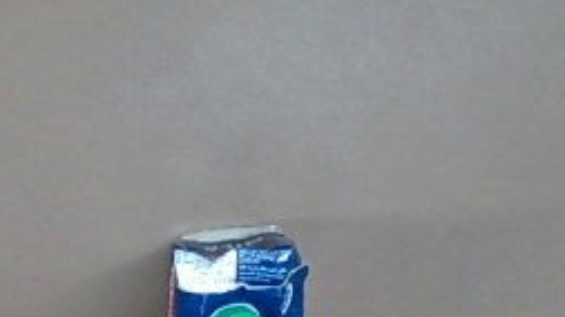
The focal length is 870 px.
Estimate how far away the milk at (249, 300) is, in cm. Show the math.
Physical span ≈ 7.3 cm
Opposite edges: (168, 300), (304, 300)
Span in the image = 304 - 168 = 136 px
Depth = focal length · physical span / span in the image = 870 · 7.3 / 136 = 46.7 cm
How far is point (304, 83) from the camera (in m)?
0.627
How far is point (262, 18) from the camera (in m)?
0.624
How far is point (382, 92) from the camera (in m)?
0.626
